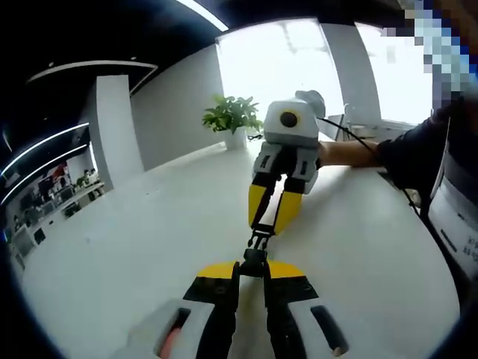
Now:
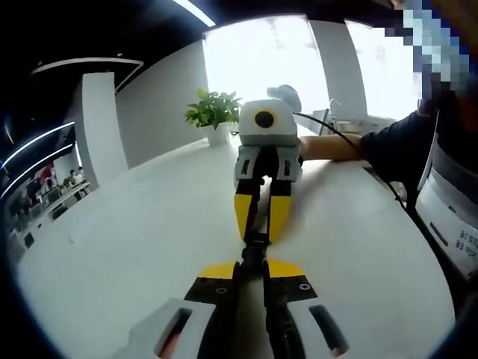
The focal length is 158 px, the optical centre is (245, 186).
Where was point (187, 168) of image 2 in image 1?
[205, 172]
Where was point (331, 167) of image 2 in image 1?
[349, 173]
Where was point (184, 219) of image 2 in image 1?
[204, 222]
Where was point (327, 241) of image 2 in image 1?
[343, 245]
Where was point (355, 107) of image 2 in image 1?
[369, 111]
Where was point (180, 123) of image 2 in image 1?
[196, 127]
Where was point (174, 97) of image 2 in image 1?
[189, 101]
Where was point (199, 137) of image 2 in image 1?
[216, 141]
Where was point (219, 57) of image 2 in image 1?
[233, 61]
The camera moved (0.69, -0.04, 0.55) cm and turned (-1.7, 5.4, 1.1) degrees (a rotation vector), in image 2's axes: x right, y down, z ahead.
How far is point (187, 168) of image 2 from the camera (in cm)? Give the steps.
Match in image 1: (205, 172)
Lens distortion: small
With the camera's turn undone = (205, 172) rotated by (1.7, -5.4, -1.1) degrees = (188, 168)
Disparity in x = 188 - 187 = 1 px, too small to triangulate
Depth by eye ~ 46.8 cm
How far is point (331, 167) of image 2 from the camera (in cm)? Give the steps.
Match in image 1: (349, 173)
Lens distortion: too large to triangulate
Depth by eye ~ 30.1 cm
